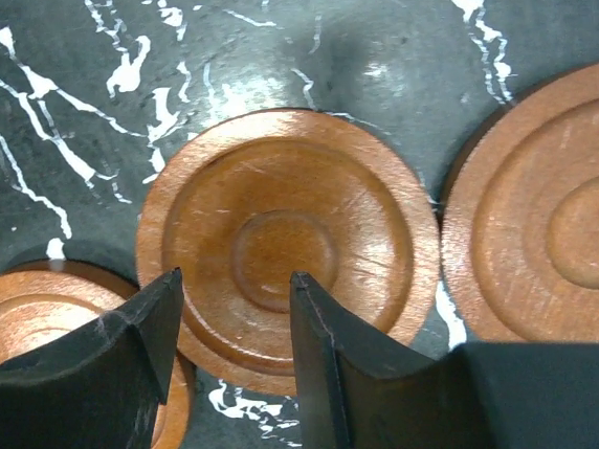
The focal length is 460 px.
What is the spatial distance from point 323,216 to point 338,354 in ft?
0.290

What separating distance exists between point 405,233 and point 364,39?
66 millimetres

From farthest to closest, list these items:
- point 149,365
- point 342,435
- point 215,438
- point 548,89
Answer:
point 215,438, point 548,89, point 149,365, point 342,435

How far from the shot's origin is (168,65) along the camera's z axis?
0.156 metres

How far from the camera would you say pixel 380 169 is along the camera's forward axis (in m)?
0.155

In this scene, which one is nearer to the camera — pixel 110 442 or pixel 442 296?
pixel 110 442

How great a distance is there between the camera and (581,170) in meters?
0.156

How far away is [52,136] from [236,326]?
0.101 meters

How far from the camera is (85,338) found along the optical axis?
8.5 cm

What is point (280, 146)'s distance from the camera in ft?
0.513

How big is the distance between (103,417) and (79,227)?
125mm

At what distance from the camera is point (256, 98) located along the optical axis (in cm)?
15.8

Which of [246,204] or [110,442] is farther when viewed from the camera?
[246,204]

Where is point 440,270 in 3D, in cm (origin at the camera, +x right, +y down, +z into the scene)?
(5.1, 1.7, 17.2)

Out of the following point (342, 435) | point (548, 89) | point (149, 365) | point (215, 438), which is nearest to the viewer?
point (342, 435)

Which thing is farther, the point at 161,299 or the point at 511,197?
the point at 511,197

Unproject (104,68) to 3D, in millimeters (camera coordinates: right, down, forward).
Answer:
(-70, -56, 157)

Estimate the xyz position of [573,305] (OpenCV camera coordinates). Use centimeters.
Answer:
(9.5, 2.8, 16.7)

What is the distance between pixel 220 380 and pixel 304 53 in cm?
13.4

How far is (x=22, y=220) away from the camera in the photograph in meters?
0.174

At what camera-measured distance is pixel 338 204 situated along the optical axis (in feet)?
0.529

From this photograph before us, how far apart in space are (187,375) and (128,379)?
10.7cm

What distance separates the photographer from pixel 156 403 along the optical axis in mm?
105
